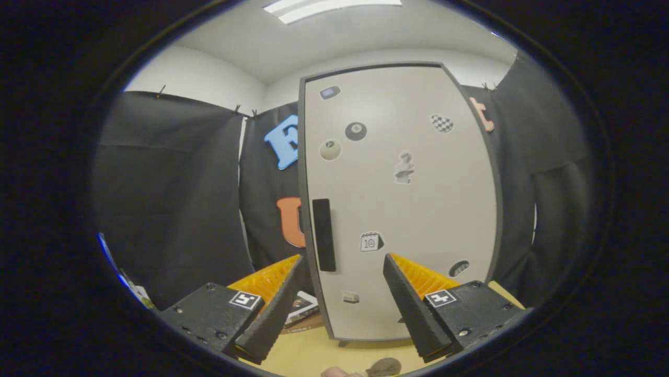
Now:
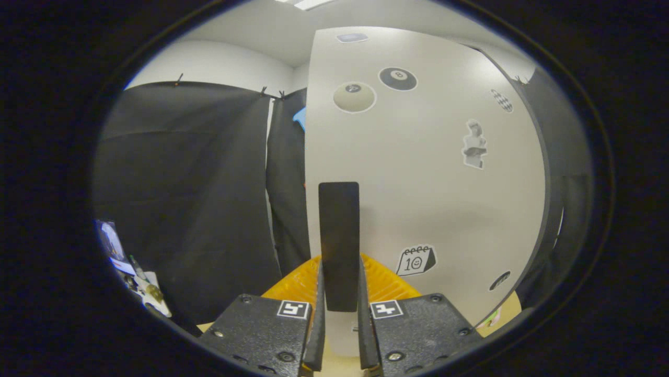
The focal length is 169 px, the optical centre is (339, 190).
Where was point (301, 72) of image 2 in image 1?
[274, 91]
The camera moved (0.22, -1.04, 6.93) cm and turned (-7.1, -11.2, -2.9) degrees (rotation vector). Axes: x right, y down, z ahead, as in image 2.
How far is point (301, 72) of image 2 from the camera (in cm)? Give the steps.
Match in image 1: (274, 91)
Lens distortion: too large to triangulate
Estimated depth ≈ 140.0 cm
